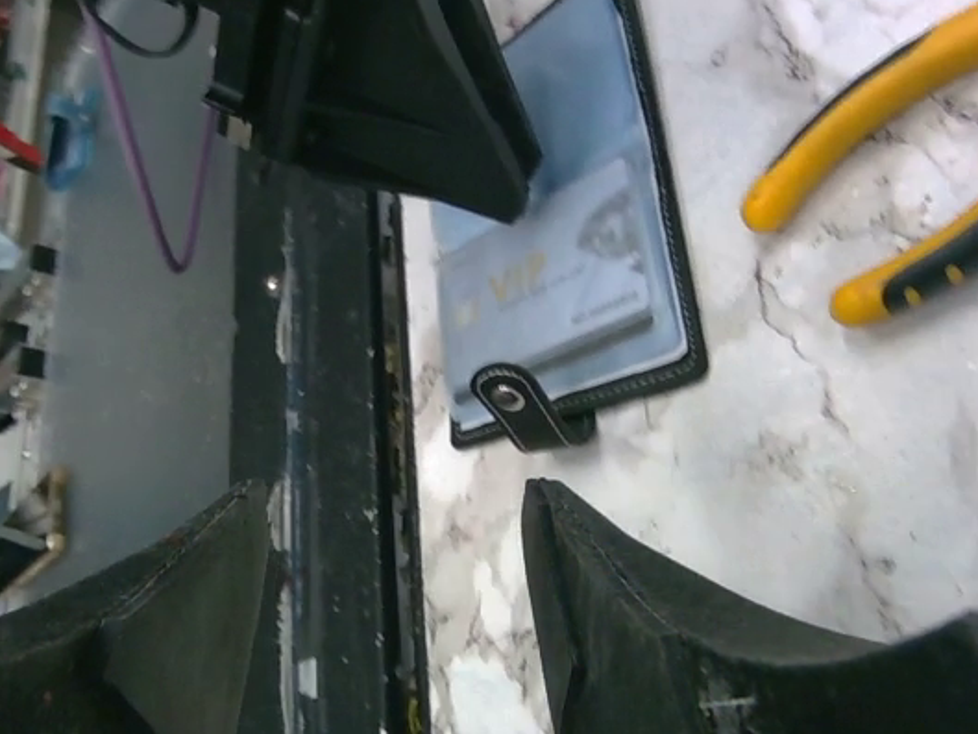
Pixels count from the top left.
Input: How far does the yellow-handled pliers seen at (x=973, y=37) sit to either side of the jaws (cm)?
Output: 13.0cm right
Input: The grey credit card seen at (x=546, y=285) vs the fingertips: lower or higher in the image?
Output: higher
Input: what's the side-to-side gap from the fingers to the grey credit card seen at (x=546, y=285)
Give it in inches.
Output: 1.9in right
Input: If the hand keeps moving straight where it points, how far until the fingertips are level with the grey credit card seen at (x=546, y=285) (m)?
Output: 0.110m
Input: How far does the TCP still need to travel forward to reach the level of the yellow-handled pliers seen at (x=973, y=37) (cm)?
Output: 8.6cm
